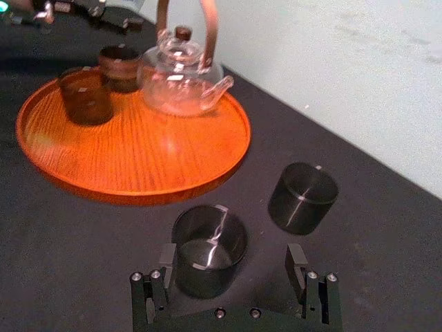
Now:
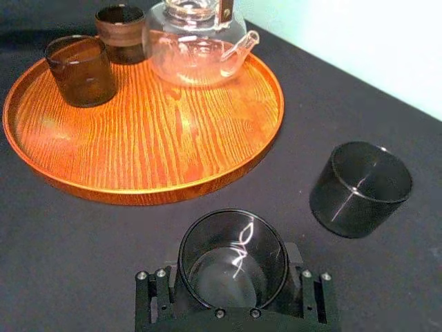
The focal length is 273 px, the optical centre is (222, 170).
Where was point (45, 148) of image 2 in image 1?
[53, 156]
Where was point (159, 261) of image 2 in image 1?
[150, 246]
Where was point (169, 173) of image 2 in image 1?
[158, 181]
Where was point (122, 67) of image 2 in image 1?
[118, 95]
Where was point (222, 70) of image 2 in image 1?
[202, 104]
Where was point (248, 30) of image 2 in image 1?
[225, 75]
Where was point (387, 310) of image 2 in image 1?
hidden
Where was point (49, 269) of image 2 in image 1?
[60, 250]
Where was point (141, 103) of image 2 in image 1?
[134, 125]
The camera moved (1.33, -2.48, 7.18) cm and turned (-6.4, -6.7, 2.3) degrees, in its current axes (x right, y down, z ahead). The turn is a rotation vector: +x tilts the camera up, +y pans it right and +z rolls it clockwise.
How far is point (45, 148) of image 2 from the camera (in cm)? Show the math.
In image 1: (53, 156)
Lens distortion: small
Corrected for the turn = (53, 156) rotated by (6.4, 6.7, -2.3) degrees = (92, 133)
Shift in x = 92 − 45 = 47 px
Pixels from centre = 92 − 222 = -130 px
Depth = (focal length × move right − pixels from centre × move ahead) / shift = (273 × 1.33 − (-130) × 7.18) / 47 = (363.09 − (-933.4)) / 47 = 1296.49 / 47 = 27.6 cm
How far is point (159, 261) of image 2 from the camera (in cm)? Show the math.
In image 1: (150, 246)
Lens distortion: small
Corrected for the turn = (150, 246) rotated by (6.4, 6.7, -2.3) degrees = (187, 215)
Shift in y = 215 − 261 = -46 px
Pixels from centre = 215 − 170 = 45 px
Depth = (focal length × move down − pixels from centre × move ahead) / shift = (273 × (-2.48) − 45 × 7.18) / (-46) = (-677.04 − 323.1) / (-46) = -1000.14 / (-46) = 21.7 cm
